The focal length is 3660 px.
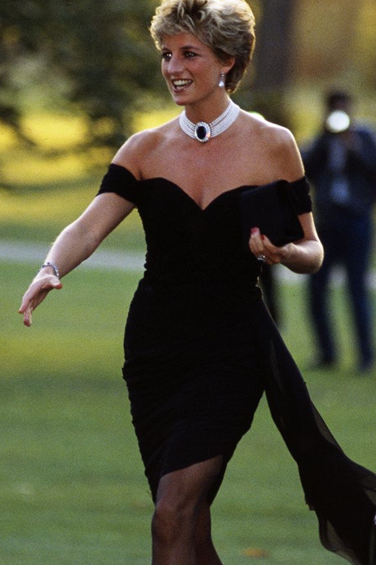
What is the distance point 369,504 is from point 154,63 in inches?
1022

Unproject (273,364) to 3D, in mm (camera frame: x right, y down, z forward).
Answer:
(239, 228, 10232)

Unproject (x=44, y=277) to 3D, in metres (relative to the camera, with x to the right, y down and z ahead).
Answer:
(-0.40, -0.01, 10.22)

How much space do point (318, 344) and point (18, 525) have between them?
13632mm

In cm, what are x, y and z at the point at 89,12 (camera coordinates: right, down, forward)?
(-95, -260, 3515)

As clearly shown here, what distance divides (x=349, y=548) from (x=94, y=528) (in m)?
8.51

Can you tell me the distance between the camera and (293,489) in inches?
852

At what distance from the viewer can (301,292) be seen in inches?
2010

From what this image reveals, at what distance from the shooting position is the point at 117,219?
1066 cm

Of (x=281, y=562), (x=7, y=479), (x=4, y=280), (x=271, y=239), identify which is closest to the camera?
(x=271, y=239)

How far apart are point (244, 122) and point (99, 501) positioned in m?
9.87

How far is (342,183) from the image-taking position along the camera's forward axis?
3018 cm

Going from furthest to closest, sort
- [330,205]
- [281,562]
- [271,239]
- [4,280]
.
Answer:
[4,280] > [330,205] > [281,562] > [271,239]

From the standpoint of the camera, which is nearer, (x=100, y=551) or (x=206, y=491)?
(x=206, y=491)

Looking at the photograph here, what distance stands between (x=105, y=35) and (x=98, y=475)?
13746 millimetres

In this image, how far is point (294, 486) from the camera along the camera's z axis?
21.8 m

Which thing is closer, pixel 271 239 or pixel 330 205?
pixel 271 239

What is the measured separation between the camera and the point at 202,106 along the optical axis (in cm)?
1058

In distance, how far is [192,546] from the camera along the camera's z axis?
33.1 feet

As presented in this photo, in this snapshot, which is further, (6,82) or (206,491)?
(6,82)

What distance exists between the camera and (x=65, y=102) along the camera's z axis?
34787 millimetres

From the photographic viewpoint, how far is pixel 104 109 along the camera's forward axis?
34758 mm

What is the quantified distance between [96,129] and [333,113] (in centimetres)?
531
